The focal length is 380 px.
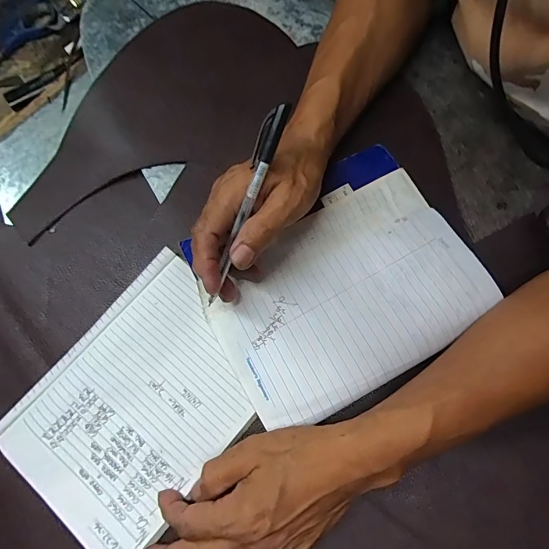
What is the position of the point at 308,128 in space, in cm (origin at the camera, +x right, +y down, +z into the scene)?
(2.8, -11.7, 31.1)

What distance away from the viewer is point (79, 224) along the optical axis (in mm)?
366

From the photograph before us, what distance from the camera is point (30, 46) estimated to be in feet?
1.51

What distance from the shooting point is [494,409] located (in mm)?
247

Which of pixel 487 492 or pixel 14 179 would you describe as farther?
pixel 14 179

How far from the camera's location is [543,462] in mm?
279

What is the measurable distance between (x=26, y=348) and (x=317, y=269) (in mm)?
256

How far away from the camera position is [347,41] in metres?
0.33

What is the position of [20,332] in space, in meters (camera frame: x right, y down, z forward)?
(-0.218, 0.050, 0.337)

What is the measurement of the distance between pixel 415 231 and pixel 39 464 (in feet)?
1.13

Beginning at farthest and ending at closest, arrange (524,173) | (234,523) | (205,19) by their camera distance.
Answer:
(205,19) → (524,173) → (234,523)

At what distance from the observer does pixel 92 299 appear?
34.3cm

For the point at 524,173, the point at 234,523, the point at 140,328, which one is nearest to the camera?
the point at 234,523

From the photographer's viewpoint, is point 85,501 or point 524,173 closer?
point 85,501

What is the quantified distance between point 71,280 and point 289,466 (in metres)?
0.25

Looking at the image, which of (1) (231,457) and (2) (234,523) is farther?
(1) (231,457)

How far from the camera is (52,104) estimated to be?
0.41m

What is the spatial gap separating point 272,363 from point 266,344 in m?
0.01

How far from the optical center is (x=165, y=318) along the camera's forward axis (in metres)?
0.32

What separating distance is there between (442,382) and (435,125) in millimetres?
254

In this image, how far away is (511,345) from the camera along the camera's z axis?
256 mm

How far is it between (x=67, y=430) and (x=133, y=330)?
0.09m

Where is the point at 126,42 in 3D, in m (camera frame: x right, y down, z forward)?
(-0.146, -0.231, 0.394)
